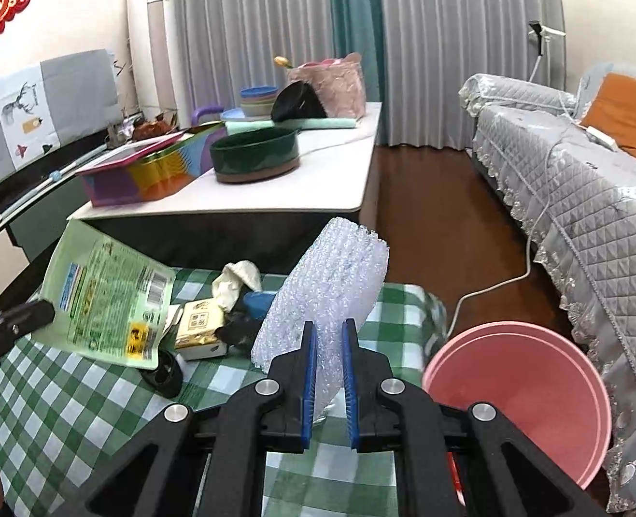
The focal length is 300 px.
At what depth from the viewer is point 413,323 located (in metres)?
0.302

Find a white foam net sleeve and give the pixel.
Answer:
[329, 290]

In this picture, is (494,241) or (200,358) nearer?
(200,358)

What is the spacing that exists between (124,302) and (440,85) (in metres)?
2.132

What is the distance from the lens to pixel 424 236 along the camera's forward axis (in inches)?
40.15

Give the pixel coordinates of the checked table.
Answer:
(63, 416)

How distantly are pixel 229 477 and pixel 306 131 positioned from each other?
756 millimetres

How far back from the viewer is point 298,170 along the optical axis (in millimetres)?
441

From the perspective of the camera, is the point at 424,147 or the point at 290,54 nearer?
the point at 290,54

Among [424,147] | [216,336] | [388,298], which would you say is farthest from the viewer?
[424,147]

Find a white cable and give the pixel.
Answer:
(487, 290)

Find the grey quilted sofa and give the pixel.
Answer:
[618, 251]

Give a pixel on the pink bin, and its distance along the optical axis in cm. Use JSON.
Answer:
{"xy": [527, 392], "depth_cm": 32.2}

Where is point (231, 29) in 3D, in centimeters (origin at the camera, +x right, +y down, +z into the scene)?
(-66.5, -170.2, 165.2)

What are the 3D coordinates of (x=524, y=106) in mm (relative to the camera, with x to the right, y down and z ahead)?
(1091, -815, 1143)

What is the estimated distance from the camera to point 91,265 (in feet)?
0.587

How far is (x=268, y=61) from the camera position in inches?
70.42

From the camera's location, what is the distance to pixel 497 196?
4.079 ft

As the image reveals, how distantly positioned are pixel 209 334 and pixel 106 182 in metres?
0.362

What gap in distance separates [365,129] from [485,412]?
717 millimetres

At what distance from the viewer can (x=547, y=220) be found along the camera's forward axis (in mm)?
651

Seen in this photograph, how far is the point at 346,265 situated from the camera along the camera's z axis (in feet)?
0.439
